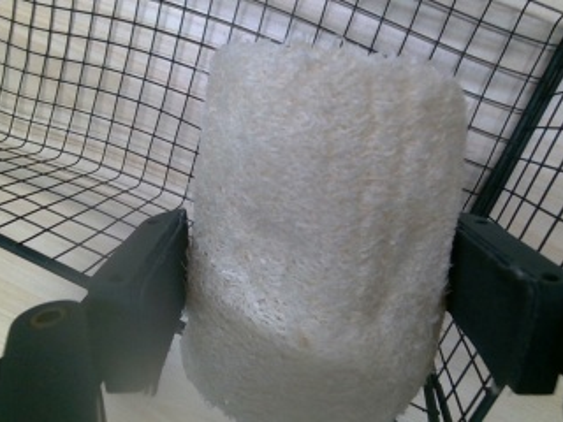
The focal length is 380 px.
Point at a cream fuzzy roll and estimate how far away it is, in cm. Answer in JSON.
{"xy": [328, 167], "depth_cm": 6.8}
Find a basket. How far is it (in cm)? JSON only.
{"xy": [57, 83], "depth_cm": 21.2}
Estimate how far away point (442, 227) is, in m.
0.079
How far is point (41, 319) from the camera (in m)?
0.063
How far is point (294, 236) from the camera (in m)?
0.072
